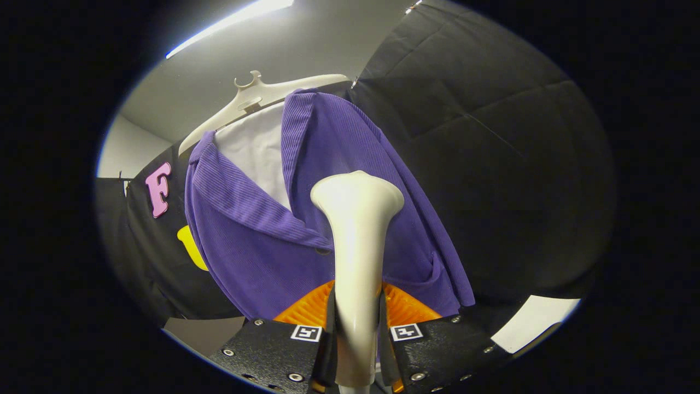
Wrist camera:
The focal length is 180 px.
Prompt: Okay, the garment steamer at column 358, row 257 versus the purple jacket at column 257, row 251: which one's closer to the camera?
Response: garment steamer

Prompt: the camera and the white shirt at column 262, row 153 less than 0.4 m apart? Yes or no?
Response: Yes.

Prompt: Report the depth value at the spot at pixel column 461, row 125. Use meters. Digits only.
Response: 0.501

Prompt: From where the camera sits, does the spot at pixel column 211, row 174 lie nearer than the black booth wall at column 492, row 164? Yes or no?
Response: Yes.

